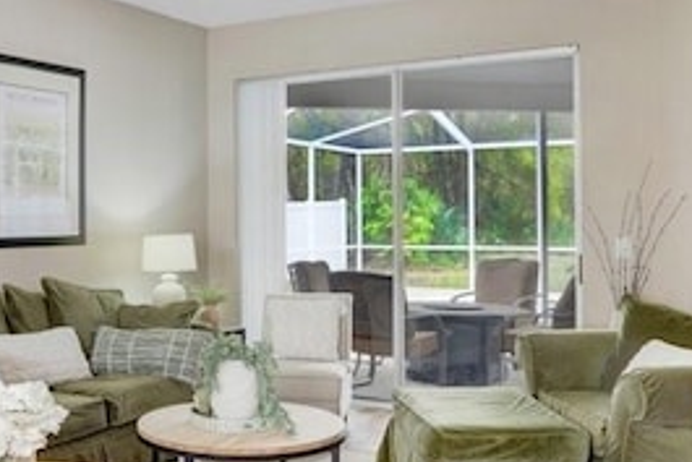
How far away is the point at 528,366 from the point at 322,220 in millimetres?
2427

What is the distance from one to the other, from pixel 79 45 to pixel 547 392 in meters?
3.49

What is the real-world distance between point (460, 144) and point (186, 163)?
6.56ft

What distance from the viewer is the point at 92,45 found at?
551cm

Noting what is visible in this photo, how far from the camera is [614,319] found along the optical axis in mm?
5191

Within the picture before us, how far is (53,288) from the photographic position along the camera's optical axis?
486cm

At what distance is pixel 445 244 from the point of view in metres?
6.18

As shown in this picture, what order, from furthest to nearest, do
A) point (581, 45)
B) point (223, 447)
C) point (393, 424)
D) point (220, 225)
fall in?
point (220, 225) → point (581, 45) → point (393, 424) → point (223, 447)

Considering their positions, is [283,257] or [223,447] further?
[283,257]

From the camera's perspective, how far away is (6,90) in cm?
485

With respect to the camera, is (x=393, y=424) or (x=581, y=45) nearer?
(x=393, y=424)

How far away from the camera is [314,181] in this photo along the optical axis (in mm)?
6616

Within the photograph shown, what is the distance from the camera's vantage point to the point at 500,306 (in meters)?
6.02

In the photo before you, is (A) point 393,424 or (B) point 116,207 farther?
(B) point 116,207

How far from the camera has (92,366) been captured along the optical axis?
4.68 m

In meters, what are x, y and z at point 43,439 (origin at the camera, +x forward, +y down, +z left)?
(2.34, 0.59, 0.85)

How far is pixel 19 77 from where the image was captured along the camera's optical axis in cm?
494

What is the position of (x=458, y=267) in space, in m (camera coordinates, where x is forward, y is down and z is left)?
(6.15, 0.25, -0.75)

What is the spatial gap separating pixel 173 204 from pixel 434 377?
223 cm

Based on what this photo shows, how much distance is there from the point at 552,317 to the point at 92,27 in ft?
11.6

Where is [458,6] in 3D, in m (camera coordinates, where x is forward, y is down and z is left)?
(5.84, -1.48, -0.71)

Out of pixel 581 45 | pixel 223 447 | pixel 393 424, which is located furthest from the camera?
pixel 581 45

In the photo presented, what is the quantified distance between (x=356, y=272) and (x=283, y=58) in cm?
167
